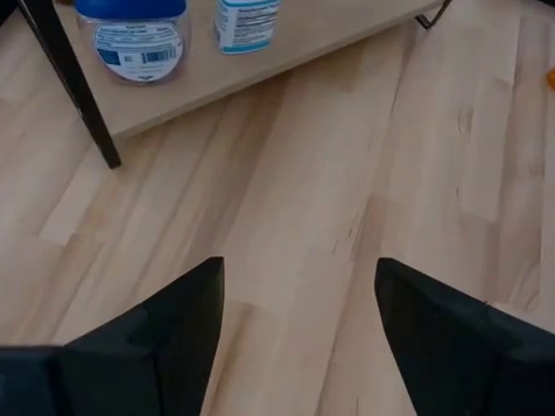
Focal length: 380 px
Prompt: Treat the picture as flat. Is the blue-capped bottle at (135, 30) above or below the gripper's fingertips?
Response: Above.

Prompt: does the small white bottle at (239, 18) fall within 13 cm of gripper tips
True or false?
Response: False.

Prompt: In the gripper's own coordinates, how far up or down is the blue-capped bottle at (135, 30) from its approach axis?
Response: Up by 8.4 cm.

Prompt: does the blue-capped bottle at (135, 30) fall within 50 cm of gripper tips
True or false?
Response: True.

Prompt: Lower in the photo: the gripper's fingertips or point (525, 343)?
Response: Point (525, 343).

